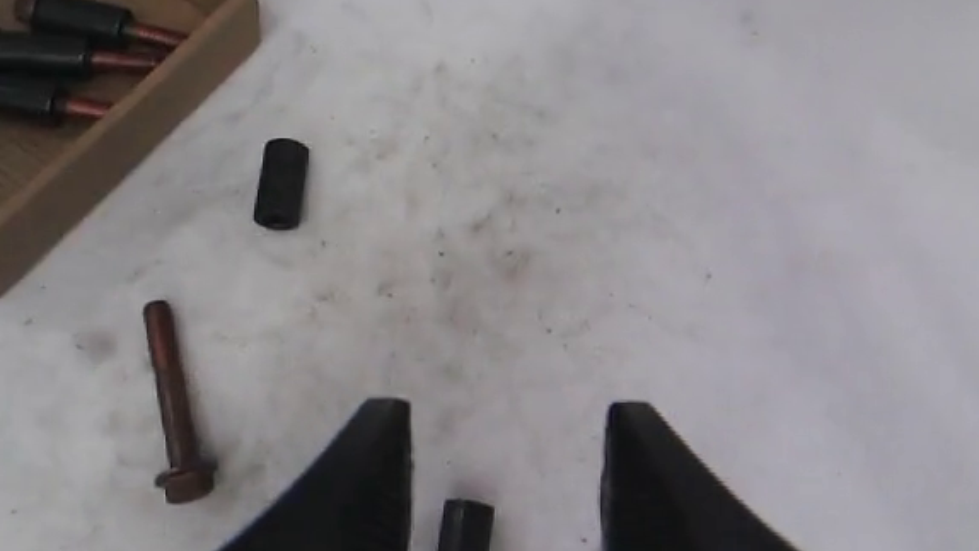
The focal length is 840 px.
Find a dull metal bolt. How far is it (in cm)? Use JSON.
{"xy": [190, 478], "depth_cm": 28.0}
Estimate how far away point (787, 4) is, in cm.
42.3
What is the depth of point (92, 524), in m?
0.284
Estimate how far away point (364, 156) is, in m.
0.356
